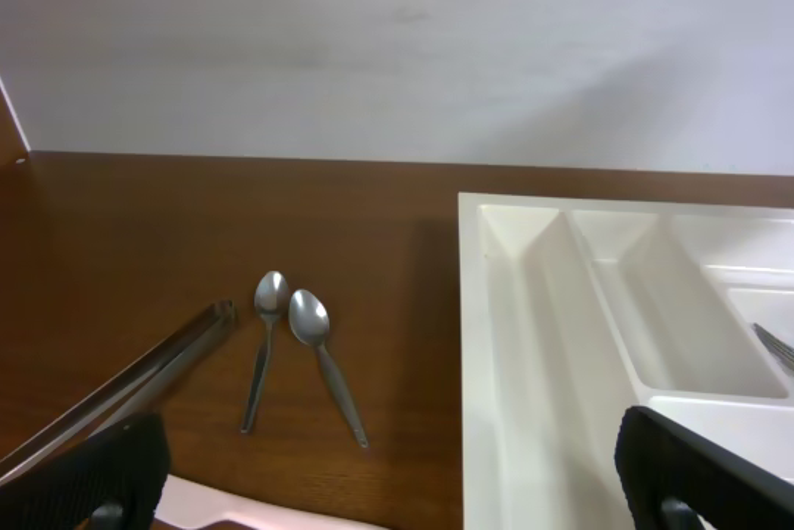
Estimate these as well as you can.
Q: Relative to the gripper, how far over to the left or right is the utensil at x=308, y=309 (cm)?
A: left 6.4
Q: How far ahead of the fingertips, along the approach axis, is the utensil at x=308, y=309 (cm)? Digits only.
A: 22.7
